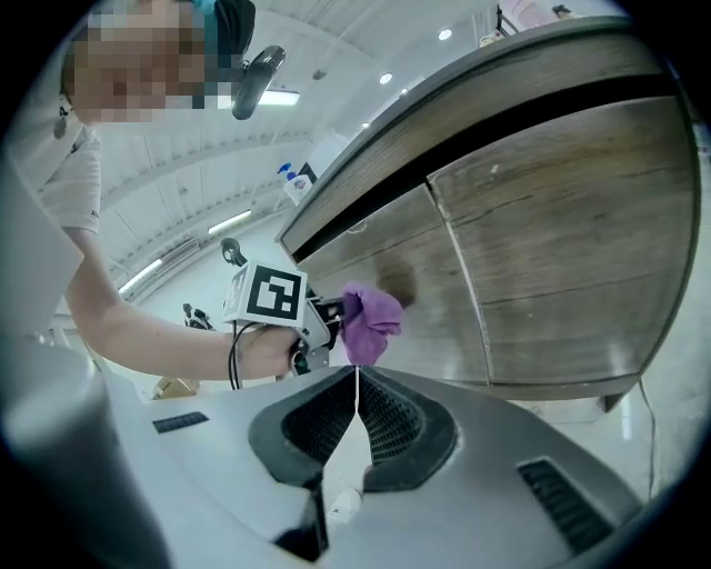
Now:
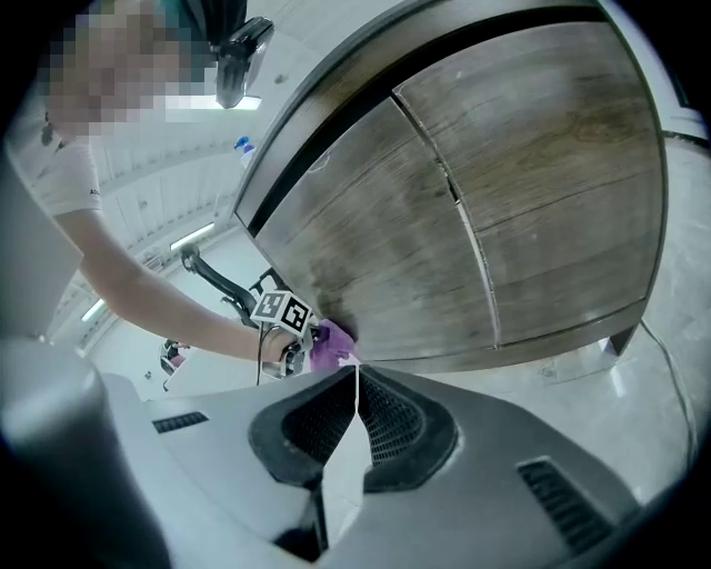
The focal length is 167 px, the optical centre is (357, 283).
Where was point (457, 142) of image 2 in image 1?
[477, 235]
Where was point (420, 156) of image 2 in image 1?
[442, 242]
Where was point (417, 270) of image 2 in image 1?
[428, 319]
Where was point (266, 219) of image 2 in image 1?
[308, 254]
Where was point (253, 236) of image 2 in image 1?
[296, 261]
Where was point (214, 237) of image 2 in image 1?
[251, 223]
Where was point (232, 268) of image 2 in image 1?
[265, 254]
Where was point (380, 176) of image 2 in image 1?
[407, 249]
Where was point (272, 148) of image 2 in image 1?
[318, 200]
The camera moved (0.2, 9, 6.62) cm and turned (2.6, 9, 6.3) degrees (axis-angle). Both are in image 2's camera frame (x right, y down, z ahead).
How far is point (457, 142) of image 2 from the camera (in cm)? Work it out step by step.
Match in image 1: (477, 235)
Lens distortion: too large to triangulate
Estimated depth ≈ 13.5 cm
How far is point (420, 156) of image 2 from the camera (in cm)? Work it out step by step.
Match in image 1: (442, 242)
Lens distortion: too large to triangulate
Estimated depth ≈ 16.0 cm
